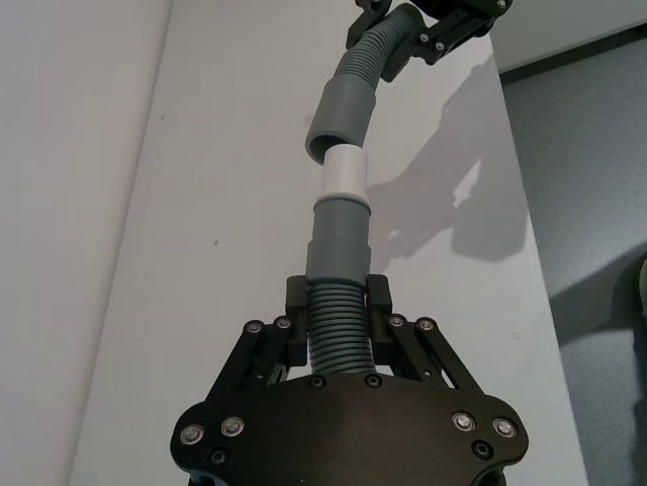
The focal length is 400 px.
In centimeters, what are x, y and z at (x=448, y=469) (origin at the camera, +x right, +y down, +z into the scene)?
(3.2, 5.6, 9.9)

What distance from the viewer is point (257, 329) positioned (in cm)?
15.2

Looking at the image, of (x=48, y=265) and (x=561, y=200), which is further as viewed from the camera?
(x=561, y=200)

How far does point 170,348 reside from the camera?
37.7 cm

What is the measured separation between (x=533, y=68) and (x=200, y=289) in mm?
1015

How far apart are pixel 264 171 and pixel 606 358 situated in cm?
73.6

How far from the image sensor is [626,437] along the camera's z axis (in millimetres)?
692

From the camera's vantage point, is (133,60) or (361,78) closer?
(361,78)

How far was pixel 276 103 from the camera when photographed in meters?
0.437

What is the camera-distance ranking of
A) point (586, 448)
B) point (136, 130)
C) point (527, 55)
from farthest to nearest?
point (527, 55) → point (586, 448) → point (136, 130)

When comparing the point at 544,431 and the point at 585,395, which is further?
the point at 585,395

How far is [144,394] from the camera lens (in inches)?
14.57

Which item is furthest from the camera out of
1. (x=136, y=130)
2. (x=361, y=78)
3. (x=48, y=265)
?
(x=136, y=130)

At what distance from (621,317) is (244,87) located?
2.590 ft

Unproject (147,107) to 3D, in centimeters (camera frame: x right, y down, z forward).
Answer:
(-23.1, -18.0, 52.0)

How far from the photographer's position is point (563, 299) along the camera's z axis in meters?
0.797

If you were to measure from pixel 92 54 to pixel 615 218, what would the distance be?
951 mm

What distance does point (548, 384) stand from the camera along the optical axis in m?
0.255

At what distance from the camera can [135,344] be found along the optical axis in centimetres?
39.4

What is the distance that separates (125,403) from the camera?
1.227 ft

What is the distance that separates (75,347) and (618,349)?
2.883ft

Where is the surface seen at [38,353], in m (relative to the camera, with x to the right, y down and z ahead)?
(-0.275, 0.106, 0.381)

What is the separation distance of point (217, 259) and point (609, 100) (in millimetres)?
971
